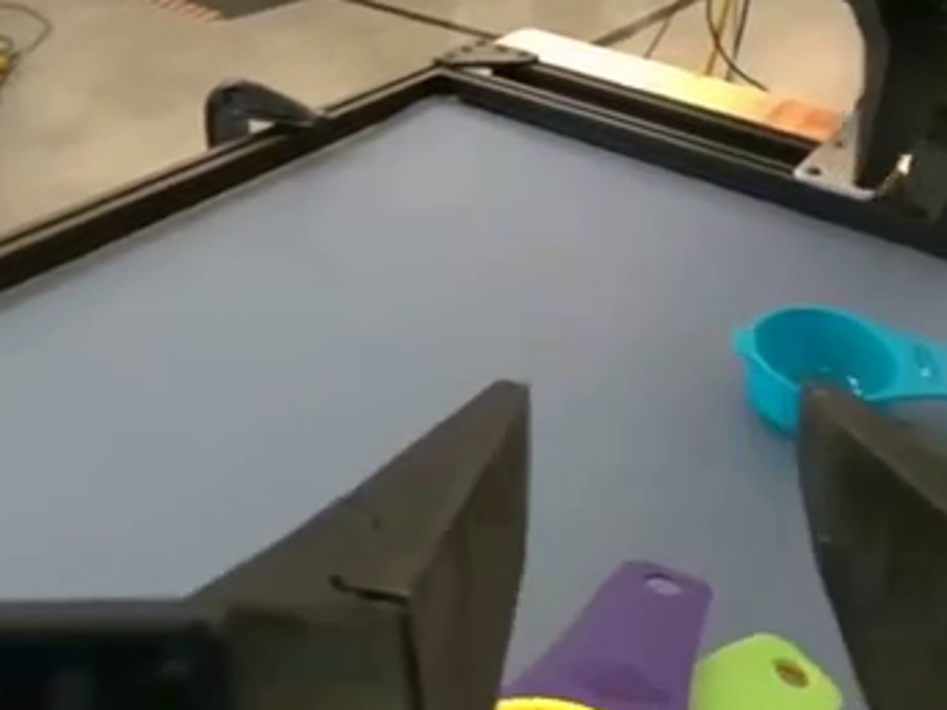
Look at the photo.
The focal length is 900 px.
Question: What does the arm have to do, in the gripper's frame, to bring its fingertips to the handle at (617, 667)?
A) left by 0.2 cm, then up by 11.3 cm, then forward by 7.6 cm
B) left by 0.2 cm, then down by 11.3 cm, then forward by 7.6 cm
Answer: B

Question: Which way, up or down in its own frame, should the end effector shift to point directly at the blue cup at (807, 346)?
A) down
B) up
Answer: A

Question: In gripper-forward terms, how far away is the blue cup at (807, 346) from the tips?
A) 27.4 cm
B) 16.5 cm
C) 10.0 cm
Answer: A

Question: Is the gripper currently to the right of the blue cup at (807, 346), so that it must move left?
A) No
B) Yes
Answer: A

